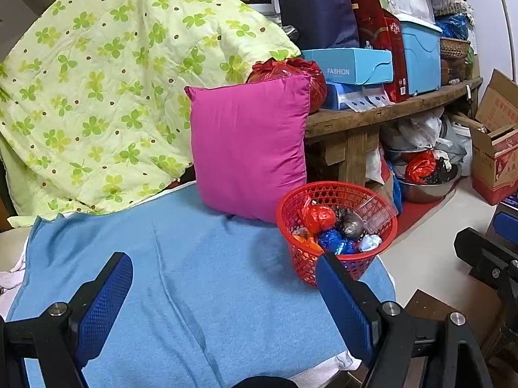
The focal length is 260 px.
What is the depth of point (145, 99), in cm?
113.5
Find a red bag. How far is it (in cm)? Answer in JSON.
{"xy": [268, 69], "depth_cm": 64.7}
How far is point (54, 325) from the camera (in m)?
0.062
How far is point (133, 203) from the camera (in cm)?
103.6
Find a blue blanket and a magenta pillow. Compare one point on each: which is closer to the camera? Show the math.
Blue blanket: at (216, 309), depth ≈ 46.5 cm
Magenta pillow: at (247, 129), depth ≈ 59.0 cm
Comparison: 46.5 < 59.0
Closer: blue blanket
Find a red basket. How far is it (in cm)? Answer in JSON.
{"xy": [329, 192], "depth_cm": 56.0}
